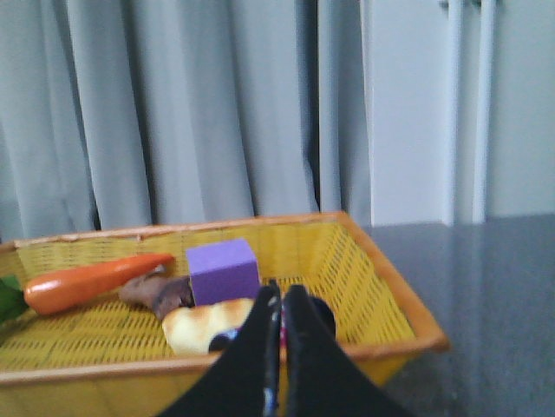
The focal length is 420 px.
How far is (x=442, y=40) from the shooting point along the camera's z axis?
2.051 ft

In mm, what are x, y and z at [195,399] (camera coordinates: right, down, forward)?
(-13, 31, 66)

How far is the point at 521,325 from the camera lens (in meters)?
0.360

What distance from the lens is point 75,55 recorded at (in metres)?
0.600

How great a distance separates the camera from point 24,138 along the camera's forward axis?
607 millimetres

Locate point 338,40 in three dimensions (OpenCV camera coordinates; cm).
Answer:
(8.5, -23.2, 62.5)

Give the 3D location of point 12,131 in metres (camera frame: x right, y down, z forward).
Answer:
(-0.380, -0.096, 0.607)

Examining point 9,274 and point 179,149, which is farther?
point 179,149

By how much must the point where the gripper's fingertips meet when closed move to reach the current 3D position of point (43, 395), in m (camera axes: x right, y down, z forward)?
(-0.124, 0.070, 0.105)

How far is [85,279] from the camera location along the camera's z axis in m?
0.425

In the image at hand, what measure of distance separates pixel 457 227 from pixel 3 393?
58.8cm

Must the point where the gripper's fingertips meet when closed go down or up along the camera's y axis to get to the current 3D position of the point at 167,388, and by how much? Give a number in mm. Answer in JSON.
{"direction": "down", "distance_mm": 67}

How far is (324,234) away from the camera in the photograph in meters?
0.473

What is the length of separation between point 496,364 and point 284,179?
0.419m

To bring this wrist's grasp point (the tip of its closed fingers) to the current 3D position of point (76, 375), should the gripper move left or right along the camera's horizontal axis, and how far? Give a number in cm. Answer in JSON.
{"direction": "left", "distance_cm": 10.0}

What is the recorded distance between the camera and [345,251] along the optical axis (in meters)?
0.408

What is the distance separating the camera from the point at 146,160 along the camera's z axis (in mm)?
665

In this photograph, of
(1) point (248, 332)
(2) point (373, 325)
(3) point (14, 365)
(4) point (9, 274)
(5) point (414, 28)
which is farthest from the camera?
(5) point (414, 28)

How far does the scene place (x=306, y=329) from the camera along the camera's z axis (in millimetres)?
88

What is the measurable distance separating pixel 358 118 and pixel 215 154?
22.7 cm

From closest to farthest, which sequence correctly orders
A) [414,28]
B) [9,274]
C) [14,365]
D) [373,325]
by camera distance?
[373,325] < [14,365] < [9,274] < [414,28]

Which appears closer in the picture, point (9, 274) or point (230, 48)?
point (9, 274)

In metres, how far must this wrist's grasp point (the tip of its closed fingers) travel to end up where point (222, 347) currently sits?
0.161

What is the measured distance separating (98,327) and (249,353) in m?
0.366

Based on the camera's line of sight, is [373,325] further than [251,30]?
No

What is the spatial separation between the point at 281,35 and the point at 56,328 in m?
0.475

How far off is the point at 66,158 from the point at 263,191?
0.294 metres
